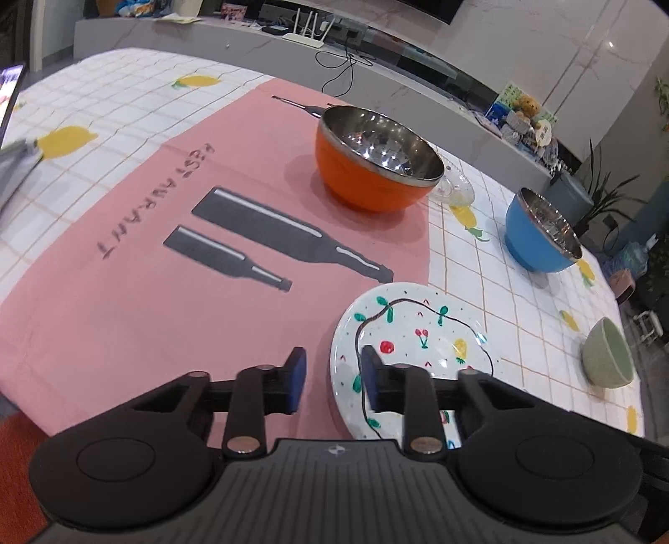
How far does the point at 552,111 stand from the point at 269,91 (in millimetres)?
1746

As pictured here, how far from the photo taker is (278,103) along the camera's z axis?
403 mm

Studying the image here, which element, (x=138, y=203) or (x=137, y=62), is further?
(x=137, y=62)

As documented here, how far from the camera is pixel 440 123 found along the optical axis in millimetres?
1327

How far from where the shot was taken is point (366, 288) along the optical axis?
248 millimetres

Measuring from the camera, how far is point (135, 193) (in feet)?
0.727

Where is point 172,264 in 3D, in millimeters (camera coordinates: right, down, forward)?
(-114, -10, 199)

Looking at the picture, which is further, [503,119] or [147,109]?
[503,119]

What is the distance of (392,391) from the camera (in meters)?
0.098

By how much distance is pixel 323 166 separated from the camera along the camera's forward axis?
0.869 ft

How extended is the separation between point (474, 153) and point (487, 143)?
9.1 centimetres

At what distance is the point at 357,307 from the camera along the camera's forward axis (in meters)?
0.206

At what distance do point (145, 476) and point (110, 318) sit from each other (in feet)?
0.512

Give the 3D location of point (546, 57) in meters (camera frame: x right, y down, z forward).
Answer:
(1.143, -1.193, 1.065)

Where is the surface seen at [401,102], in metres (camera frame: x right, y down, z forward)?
(0.315, -0.838, 1.298)

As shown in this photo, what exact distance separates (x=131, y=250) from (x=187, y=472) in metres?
0.195

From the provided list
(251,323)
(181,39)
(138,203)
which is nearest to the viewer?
(251,323)

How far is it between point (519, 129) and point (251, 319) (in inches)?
69.03

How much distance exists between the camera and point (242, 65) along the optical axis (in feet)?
4.102

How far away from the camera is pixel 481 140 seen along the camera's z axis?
133.6cm

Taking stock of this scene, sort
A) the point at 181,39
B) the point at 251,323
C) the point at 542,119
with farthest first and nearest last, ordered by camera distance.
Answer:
the point at 542,119
the point at 181,39
the point at 251,323

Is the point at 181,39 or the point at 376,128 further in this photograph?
the point at 181,39

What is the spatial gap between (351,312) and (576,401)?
302mm
